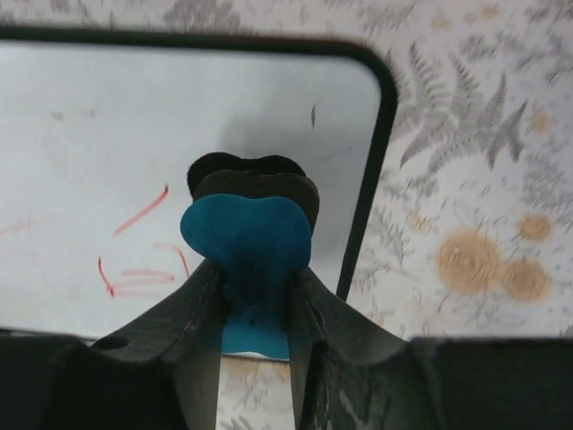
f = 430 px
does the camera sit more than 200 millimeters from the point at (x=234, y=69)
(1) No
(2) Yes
1

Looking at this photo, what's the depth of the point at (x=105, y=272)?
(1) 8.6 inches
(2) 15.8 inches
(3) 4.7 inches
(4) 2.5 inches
1

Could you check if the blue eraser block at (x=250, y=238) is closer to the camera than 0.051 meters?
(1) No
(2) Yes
1

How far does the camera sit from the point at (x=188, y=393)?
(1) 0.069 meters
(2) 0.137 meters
1

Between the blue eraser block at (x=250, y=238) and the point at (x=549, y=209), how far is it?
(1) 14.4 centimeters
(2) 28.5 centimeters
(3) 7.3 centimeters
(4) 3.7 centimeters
2

